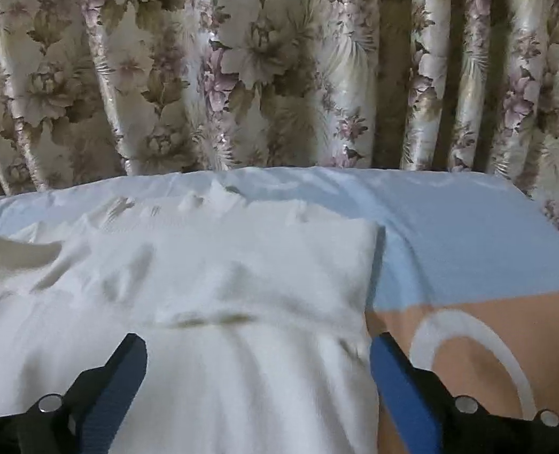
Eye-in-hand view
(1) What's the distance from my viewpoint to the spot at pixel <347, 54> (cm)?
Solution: approximately 45.6 centimeters
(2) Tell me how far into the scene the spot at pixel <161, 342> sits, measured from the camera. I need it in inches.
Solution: approximately 8.7 inches
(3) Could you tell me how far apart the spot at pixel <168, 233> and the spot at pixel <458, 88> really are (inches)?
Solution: approximately 20.8 inches
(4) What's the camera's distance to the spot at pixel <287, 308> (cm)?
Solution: approximately 23.9 centimeters
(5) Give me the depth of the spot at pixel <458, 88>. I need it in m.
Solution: approximately 0.488 meters
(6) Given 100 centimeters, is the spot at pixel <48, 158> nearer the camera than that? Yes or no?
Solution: yes
